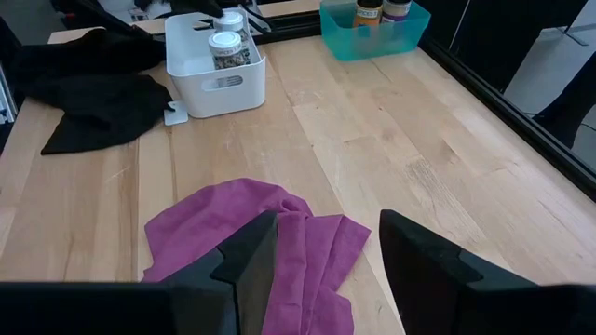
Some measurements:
Prompt: Can you tell me if the white bin @ (211,100) is right or left of the magenta cloth @ (321,241) in this shot?
Response: left

Prompt: Looking at the photo, should the gripper move up or down to decrease its distance from the magenta cloth @ (321,241)?
Response: down

Prompt: Should the magenta cloth @ (321,241) go down or up in the frame in order to reach the white bin @ (211,100)?
Response: up

Prompt: Would the fingertips move past the white bin @ (211,100) with the gripper advancing 880 mm?
Response: yes

Prompt: With respect to the magenta cloth @ (321,241), where is the white bin @ (211,100) in depth from the camera: closer or farther?
Response: farther

